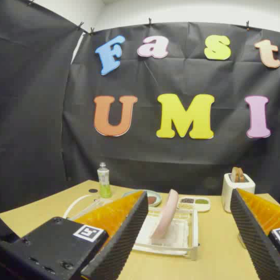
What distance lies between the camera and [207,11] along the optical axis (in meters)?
0.89

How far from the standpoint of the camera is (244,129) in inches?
32.99

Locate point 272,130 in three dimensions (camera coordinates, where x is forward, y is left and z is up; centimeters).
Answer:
(77.8, -79.2, 5.3)

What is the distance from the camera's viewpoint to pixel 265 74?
2.555ft

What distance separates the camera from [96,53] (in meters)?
1.13

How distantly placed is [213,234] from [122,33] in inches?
60.87

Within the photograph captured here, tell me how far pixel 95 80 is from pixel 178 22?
805mm

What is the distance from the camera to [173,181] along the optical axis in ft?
3.20

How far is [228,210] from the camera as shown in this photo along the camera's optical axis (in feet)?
1.94

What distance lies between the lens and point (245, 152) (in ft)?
2.76

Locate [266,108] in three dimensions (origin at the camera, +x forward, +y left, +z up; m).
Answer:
(0.782, -0.757, 0.221)

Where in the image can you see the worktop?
(213, 267)

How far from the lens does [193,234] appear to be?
37.3 centimetres

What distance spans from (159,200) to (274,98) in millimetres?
969

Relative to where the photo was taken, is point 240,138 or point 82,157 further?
point 82,157

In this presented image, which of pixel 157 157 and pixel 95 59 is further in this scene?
pixel 95 59

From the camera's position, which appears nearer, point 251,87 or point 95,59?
point 251,87

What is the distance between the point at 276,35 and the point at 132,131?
4.594 feet
